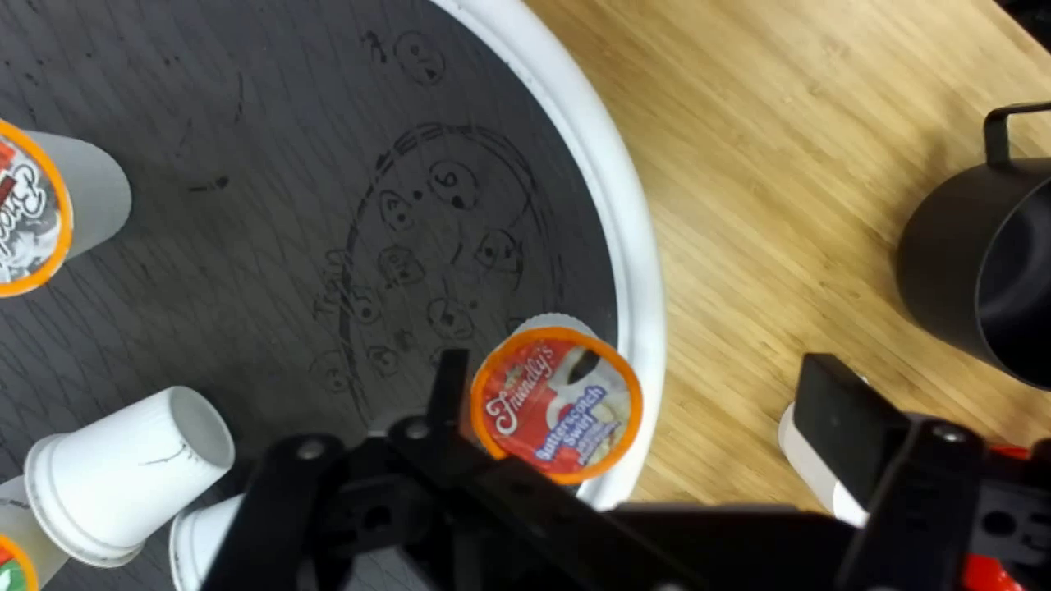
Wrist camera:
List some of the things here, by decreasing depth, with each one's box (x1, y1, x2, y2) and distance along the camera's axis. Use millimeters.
black metal mug: [897, 103, 1051, 390], 315 mm
round black tray: [0, 0, 617, 499], 206 mm
white coffee pod: [169, 494, 244, 591], 200 mm
white coffee pod: [25, 386, 235, 568], 184 mm
orange coffee pod: [470, 314, 642, 484], 175 mm

